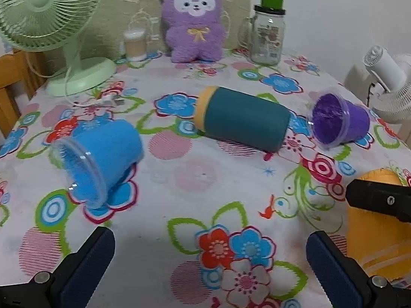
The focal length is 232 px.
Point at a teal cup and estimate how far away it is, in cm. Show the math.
Position in the image: (245, 122)
Edges: (195, 106), (286, 130)
Size in the image = √((286 - 195)² + (130 - 106)²) = 94 px
True size ≈ 10.9 cm
Distance = focal length × true size / size in the image = 232 × 10.9 / 94 = 26.9 cm
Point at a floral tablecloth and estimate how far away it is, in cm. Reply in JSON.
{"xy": [199, 175], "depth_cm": 25.1}
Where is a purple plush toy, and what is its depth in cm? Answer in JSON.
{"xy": [194, 17], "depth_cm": 42.6}
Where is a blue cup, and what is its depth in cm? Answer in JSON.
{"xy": [102, 160], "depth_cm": 19.1}
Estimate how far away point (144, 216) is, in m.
0.213
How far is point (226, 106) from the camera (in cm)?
26.1
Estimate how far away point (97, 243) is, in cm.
9.1
